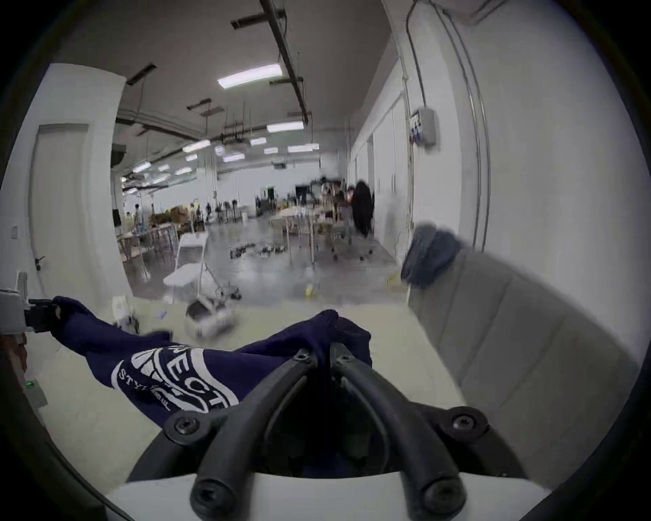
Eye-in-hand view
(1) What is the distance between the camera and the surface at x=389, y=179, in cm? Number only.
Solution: 280.2
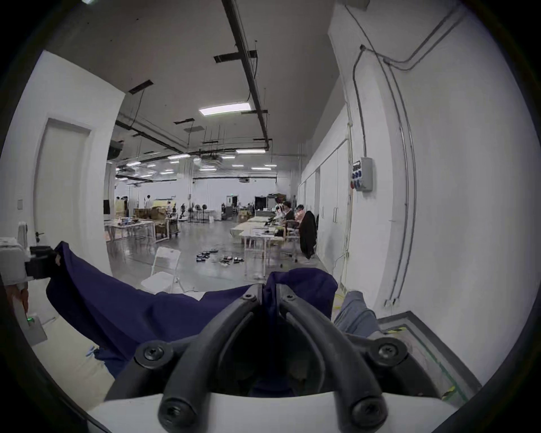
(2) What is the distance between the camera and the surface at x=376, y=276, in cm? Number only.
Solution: 130.9
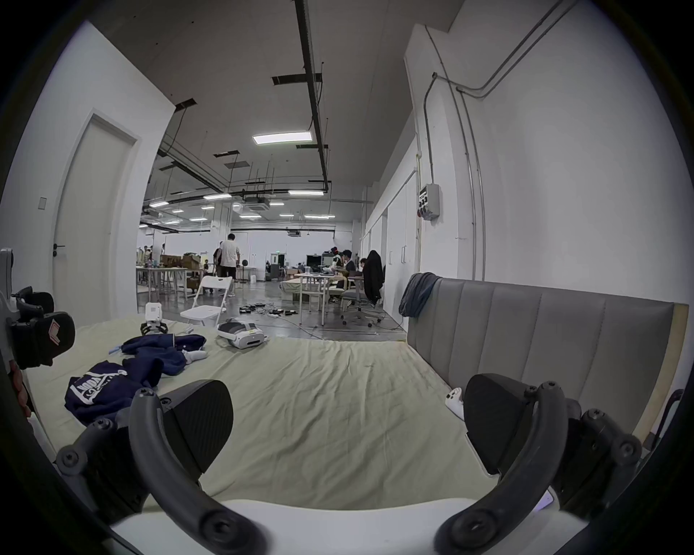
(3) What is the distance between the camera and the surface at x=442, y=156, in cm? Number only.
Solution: 182.3
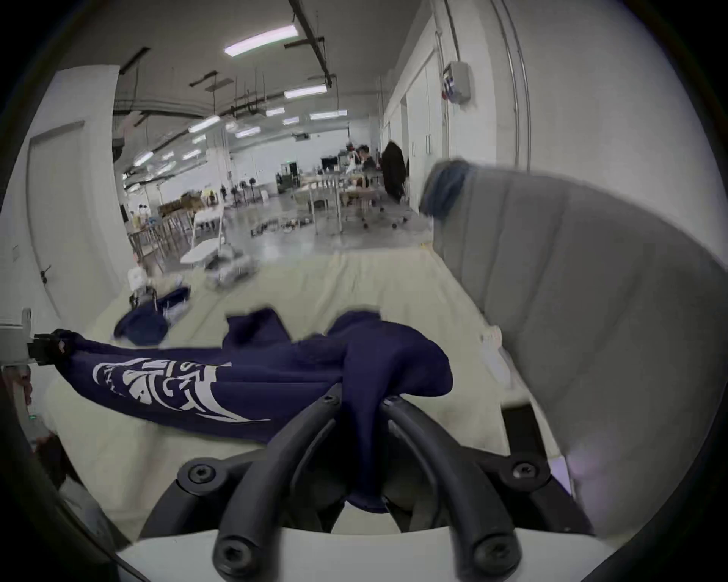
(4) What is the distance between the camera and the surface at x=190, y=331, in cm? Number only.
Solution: 51.6
